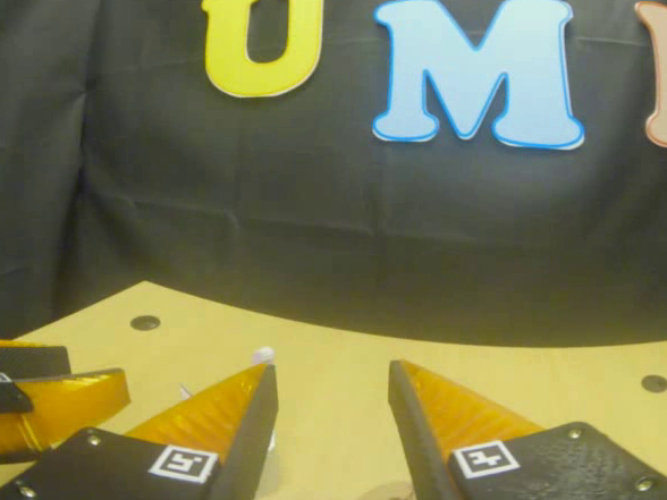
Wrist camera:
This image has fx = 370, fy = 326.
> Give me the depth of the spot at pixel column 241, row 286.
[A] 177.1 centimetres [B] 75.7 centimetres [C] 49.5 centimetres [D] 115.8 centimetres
[B]
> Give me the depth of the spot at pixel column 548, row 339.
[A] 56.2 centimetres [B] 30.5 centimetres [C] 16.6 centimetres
[A]
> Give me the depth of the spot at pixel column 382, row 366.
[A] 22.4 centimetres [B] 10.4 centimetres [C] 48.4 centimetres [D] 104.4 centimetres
[C]
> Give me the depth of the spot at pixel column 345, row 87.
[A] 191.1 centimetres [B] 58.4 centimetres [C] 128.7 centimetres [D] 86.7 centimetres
[B]
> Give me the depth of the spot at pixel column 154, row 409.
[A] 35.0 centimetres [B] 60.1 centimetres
[A]
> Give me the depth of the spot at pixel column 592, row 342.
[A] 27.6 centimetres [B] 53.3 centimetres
[B]
